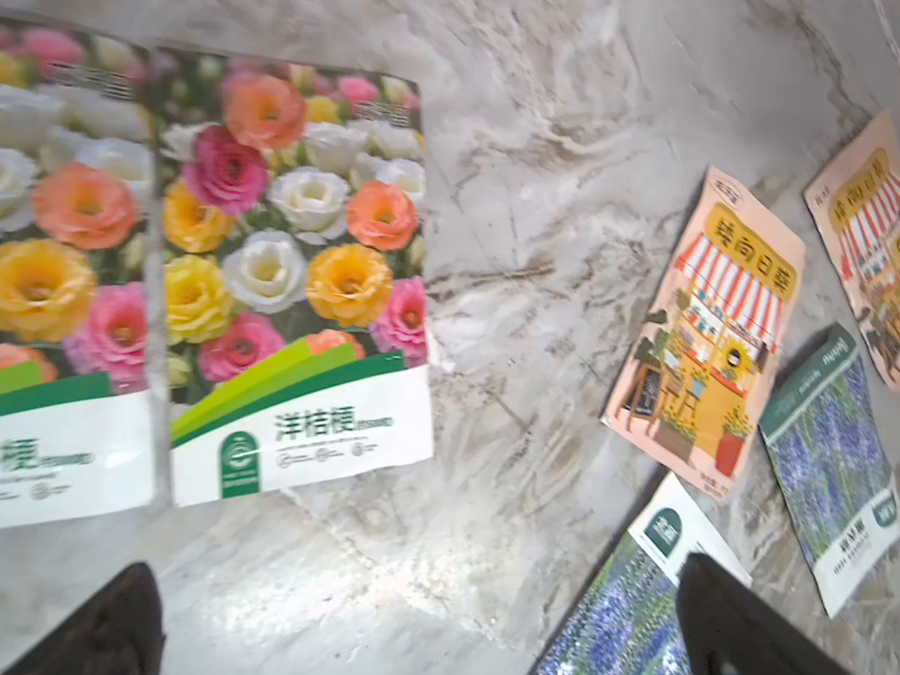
How far should the end effector advance along its axis to be level with the multicoloured-flower seed packet at (838,486) in millimetres? Just the number. -> 212
Determine the left-right offset of the multicoloured-flower seed packet at (838,486) from the fingertips. Answer in millimetres. Just the number. Positive means left. -> -302
